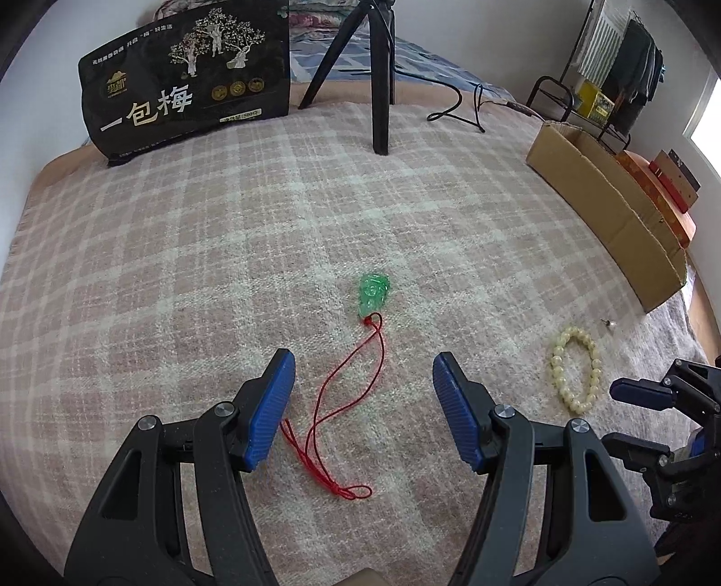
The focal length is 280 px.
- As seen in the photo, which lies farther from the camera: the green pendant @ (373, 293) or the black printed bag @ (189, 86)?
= black printed bag
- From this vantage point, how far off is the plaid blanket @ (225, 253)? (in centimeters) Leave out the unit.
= 15.7
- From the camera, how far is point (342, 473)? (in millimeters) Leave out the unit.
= 104
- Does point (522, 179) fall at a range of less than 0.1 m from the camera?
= No
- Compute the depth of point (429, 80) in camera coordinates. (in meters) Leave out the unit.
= 0.462
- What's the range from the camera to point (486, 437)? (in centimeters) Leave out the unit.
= 6.5
